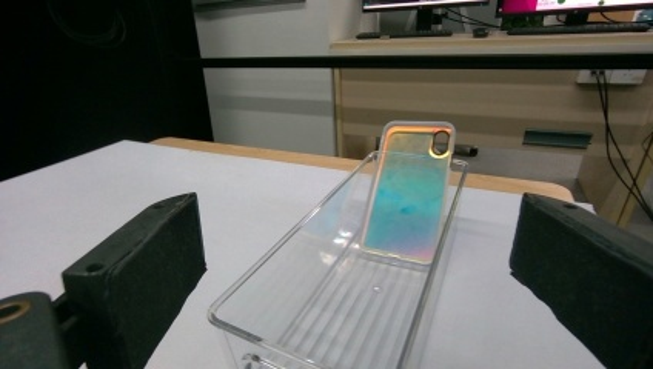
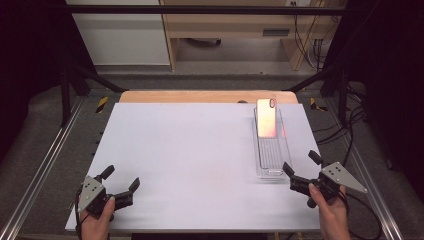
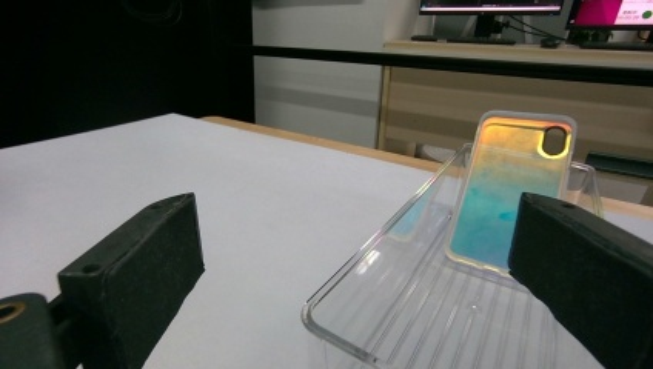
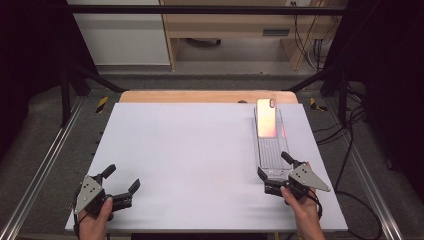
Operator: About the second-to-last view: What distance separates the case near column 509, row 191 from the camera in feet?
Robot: 0.9 feet
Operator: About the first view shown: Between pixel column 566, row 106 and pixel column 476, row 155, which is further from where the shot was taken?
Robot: Pixel column 476, row 155
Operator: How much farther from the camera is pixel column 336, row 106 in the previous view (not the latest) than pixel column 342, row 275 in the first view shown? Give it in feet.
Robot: 4.4 feet
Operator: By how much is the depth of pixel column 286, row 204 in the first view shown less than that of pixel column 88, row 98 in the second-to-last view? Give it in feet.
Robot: 2.8 feet
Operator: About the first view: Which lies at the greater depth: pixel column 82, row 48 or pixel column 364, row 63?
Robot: Pixel column 82, row 48
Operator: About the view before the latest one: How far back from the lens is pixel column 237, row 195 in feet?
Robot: 1.2 feet
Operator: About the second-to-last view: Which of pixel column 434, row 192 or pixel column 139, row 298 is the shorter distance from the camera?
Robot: Pixel column 139, row 298
